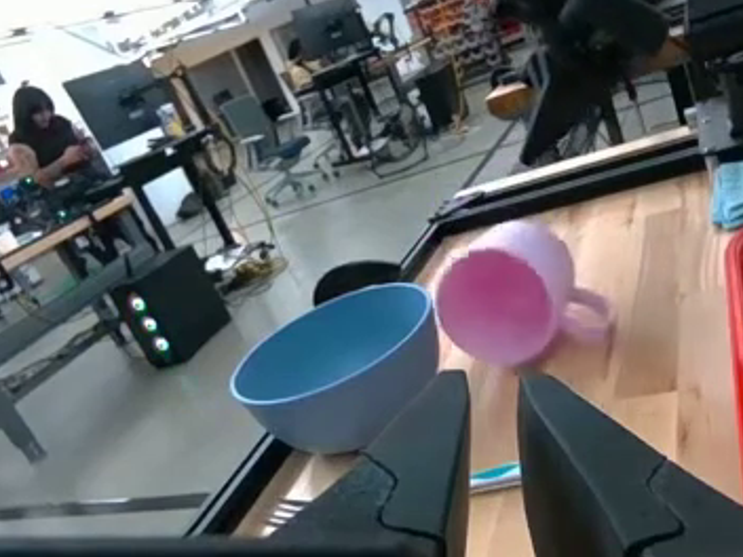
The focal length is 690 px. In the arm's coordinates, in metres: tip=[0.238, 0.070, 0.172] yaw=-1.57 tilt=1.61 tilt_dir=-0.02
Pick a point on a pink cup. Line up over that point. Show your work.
Pink cup: pixel (507, 294)
Going straight down, the gripper lands: below the picture
Offset right in the picture ≈ -0.002 m
Offset up in the picture ≈ 0.342 m
Picture right, in the arm's axes = (cos(yaw), sin(yaw)) = (cos(-1.57), sin(-1.57)) = (0.001, -1.000)
Picture up, in the arm's axes = (-sin(yaw), cos(yaw)) = (1.000, 0.001)
Move = offset right * picture right + offset up * picture up = -0.002 * (0.001, -1.000) + 0.342 * (1.000, 0.001) = (0.342, 0.002) m
New position = tip + move = (0.238, 0.070) + (0.342, 0.002) = (0.580, 0.072) m
Distance to move = sqrt(0.342^2 + 0.002^2) = 0.342 m
Lined up already (within 0.02 m)? 0.342 >= 0.02, so no
